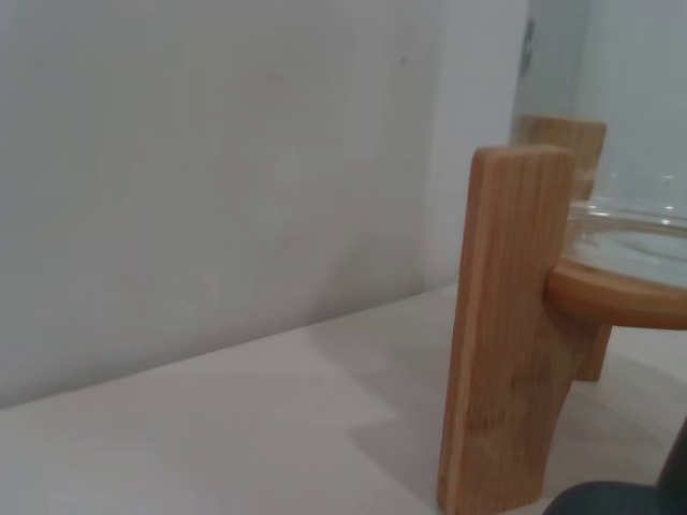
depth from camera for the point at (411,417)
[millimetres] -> Around 323 millimetres.
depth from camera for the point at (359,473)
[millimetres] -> Around 280 millimetres.
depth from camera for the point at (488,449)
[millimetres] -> Around 243 millimetres.
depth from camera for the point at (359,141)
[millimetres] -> Around 409 millimetres.
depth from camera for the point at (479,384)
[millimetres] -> Around 231 millimetres.
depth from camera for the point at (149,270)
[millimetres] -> Around 348 millimetres.
